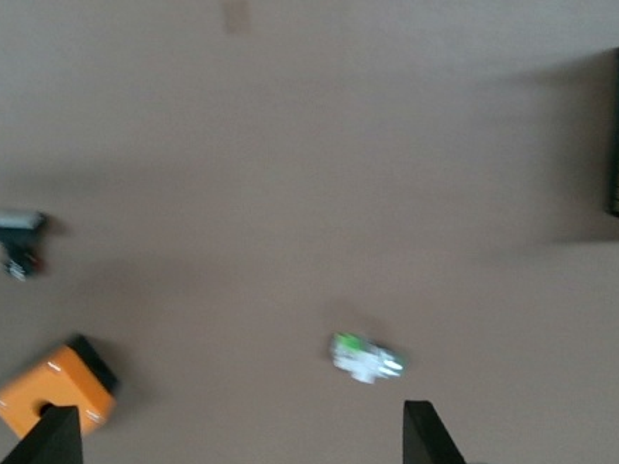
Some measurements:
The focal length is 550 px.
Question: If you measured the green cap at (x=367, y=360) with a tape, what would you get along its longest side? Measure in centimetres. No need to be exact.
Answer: 7 cm.

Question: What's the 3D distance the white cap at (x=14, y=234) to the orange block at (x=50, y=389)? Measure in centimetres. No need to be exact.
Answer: 15 cm.

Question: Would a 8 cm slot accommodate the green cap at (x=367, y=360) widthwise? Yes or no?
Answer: Yes.

